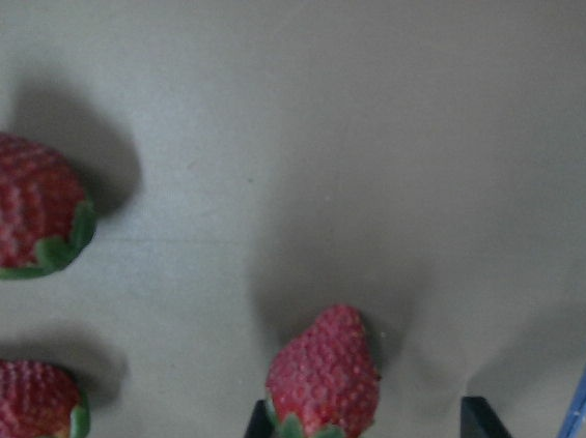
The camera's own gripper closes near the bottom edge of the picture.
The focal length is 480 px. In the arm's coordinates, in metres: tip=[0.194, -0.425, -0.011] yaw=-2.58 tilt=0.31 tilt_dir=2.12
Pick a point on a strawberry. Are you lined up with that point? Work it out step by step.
Strawberry: at (322, 385)
Spot straight below the gripper: (370, 423)
Gap right in the image ~ -0.014 m
Gap up in the image ~ 0.040 m
Image right, in the arm's axes = (cos(yaw), sin(yaw)) = (cos(-2.58), sin(-2.58)) = (-0.846, -0.533)
Image up, in the arm's axes = (-sin(yaw), cos(yaw)) = (0.533, -0.846)
Move = gap right * image right + gap up * image up = -0.014 * (-0.846, -0.533) + 0.040 * (0.533, -0.846) = (0.033, -0.026) m
Target = tip + move = (0.194, -0.425) + (0.033, -0.026) = (0.227, -0.451) m
Distance to move = sqrt(0.033**2 + (-0.026)**2) = 0.042 m
Lined up (within 0.02 m)? 0.042 >= 0.02, so no
